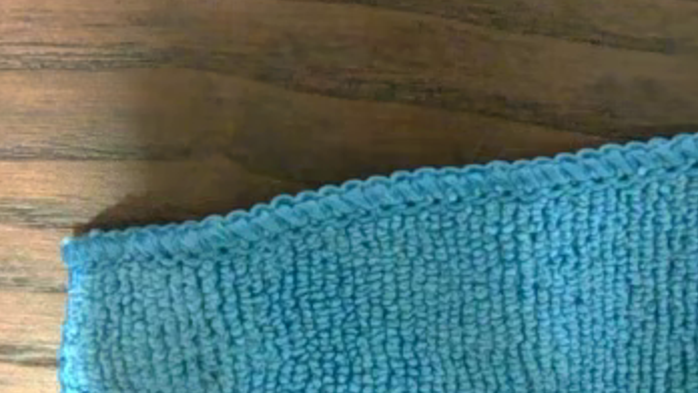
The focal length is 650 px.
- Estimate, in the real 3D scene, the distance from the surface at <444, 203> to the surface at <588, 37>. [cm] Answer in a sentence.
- The estimated distance from the surface at <588, 37> to the surface at <444, 203> is 2.8 centimeters.
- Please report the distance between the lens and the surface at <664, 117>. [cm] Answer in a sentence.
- The camera sees the surface at <664, 117> at a depth of 8.4 centimeters.
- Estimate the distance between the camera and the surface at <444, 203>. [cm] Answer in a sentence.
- The estimated depth of the surface at <444, 203> from the camera is 8.3 centimeters.
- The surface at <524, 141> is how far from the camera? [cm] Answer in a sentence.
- The surface at <524, 141> is at a depth of 8.5 centimeters.
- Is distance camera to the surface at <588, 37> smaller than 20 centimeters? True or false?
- True.
